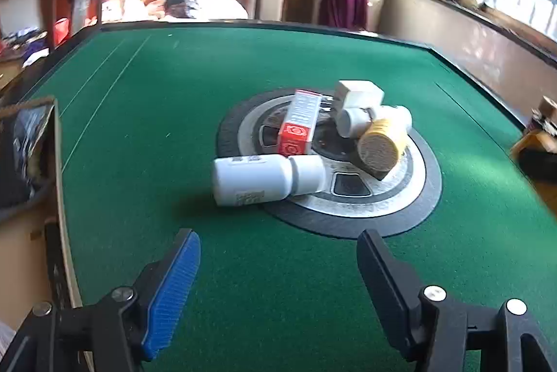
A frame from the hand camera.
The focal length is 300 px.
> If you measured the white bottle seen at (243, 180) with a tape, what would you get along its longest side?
3 inches.
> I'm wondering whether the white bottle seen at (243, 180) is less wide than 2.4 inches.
yes
